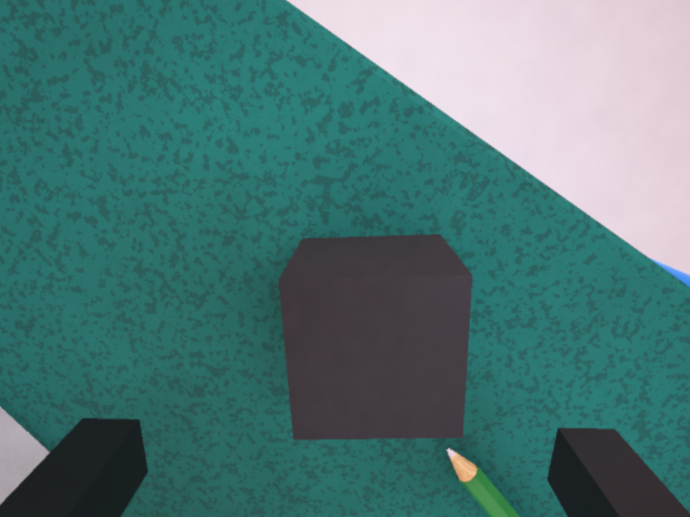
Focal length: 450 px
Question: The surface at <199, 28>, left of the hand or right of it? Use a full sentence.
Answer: Compared with the jaws, the surface at <199, 28> is off to the left.

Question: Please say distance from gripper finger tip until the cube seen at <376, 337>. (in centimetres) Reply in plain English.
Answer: Straight-line range from the fingertips to the cube seen at <376, 337>: 2.1 cm.

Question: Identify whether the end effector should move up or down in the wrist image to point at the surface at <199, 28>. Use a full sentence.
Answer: To face the surface at <199, 28> head-on, the arm should shift in its camera frame up.

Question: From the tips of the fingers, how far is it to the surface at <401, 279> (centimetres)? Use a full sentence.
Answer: The gap from the gripper tips to the surface at <401, 279> is around 3.2 cm.

